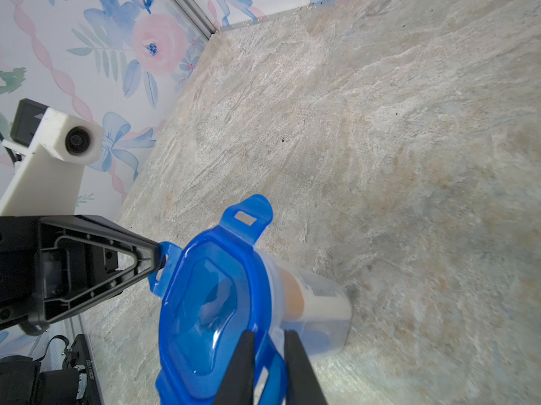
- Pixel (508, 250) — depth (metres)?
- 0.178 m
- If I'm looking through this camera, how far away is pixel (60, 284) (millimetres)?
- 163 mm
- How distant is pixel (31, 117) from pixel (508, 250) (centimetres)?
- 35.7 cm
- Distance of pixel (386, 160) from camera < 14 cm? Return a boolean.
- false
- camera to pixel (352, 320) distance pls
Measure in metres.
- 0.222 m
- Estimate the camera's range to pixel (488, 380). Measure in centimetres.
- 16.1 cm
